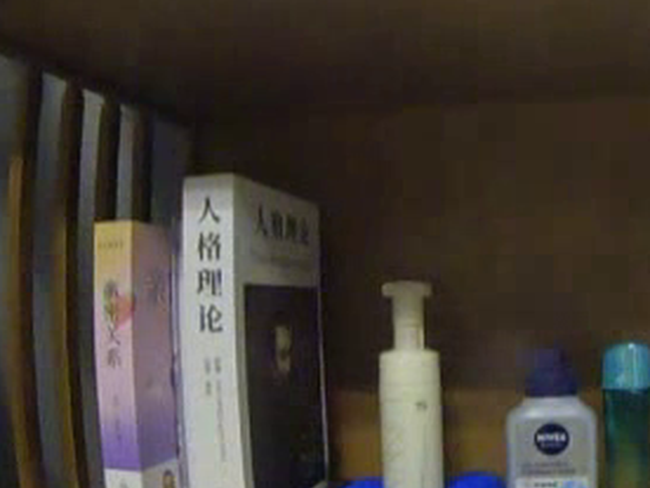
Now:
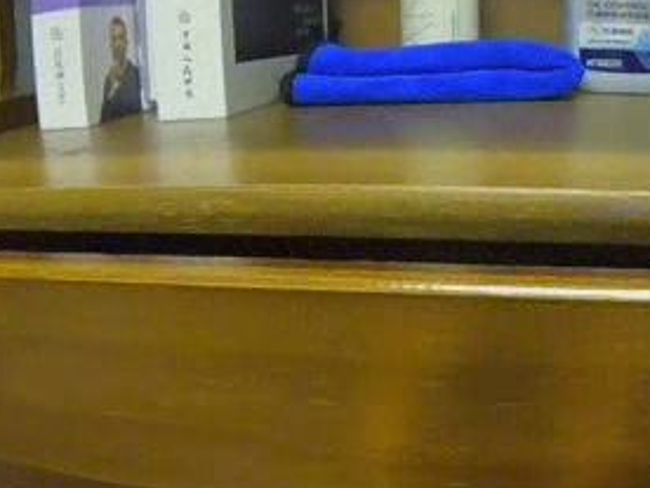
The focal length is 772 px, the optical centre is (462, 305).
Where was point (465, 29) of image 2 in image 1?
[429, 483]
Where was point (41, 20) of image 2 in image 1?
[111, 473]
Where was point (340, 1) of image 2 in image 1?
[338, 429]
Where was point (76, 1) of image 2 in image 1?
[137, 464]
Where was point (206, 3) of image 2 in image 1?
[234, 482]
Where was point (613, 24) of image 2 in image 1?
[541, 479]
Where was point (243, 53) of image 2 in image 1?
out of view
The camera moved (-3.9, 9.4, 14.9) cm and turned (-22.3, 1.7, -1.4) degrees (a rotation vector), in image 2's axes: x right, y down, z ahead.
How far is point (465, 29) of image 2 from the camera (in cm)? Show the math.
In image 1: (429, 483)
Lens distortion: too large to triangulate
Depth by eye ≈ 38.5 cm
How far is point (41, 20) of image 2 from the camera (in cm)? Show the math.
In image 1: (111, 473)
Lens distortion: too large to triangulate
Depth by eye ≈ 30.6 cm
